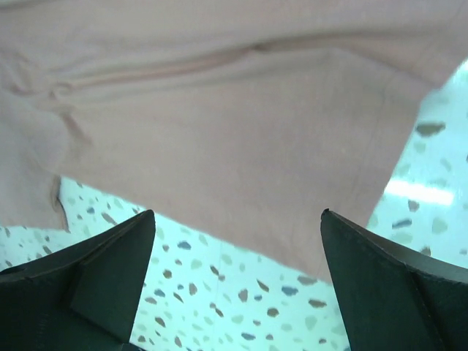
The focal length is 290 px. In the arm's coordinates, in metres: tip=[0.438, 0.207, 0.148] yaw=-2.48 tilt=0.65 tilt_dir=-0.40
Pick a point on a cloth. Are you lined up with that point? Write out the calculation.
Cloth: pixel (239, 117)
Where the gripper would land if it went straight down: (289, 157)
Gap right in the picture ≈ -0.049 m
Gap up in the picture ≈ 0.034 m
Picture right, in the arm's axes = (cos(yaw), sin(yaw)) = (cos(-2.48), sin(-2.48)) = (-0.789, -0.614)
Picture up, in the arm's axes = (-sin(yaw), cos(yaw)) = (0.614, -0.789)
Move = gap right × picture right + gap up × picture up = -0.049 × (-0.789, -0.614) + 0.034 × (0.614, -0.789) = (0.060, 0.003) m
Target = tip + move = (0.438, 0.207) + (0.060, 0.003) = (0.498, 0.210) m
Distance to move = √(0.060² + 0.003²) = 0.060 m
Lined up (within 0.02 m)? 0.060 ≥ 0.02, so no
